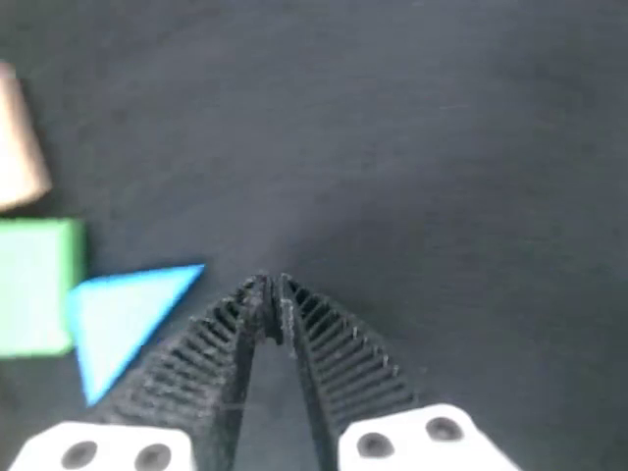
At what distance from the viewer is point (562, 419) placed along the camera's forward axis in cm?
14.2

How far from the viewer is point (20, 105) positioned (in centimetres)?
12.8

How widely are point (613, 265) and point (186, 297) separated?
132mm

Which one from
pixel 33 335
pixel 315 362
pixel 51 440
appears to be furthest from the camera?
pixel 33 335

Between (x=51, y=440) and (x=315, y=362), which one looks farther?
(x=315, y=362)

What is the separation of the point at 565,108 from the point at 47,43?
0.153 meters

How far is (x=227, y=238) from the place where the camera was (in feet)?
0.439

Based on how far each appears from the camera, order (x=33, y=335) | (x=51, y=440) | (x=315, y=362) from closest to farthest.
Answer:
(x=51, y=440) < (x=315, y=362) < (x=33, y=335)

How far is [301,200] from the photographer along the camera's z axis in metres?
0.133

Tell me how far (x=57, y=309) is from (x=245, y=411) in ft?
0.205

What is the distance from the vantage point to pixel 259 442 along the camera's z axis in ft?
0.458

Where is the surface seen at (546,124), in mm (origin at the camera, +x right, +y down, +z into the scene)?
(66, -33, 133)

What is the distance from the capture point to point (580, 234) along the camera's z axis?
0.447ft

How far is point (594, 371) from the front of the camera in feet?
0.461

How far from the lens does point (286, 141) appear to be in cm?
13.2

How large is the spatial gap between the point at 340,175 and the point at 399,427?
3.05 inches

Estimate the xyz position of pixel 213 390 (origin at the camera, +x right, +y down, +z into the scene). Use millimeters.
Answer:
(-21, 30, 85)

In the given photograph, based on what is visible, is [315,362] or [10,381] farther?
[10,381]

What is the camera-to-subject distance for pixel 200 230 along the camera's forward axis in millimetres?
133

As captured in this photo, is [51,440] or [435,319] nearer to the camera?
[51,440]

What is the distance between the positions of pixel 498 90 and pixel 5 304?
6.10 inches

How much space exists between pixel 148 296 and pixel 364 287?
6.3 cm

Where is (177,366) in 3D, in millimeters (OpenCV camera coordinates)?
(-30, 26, 90)
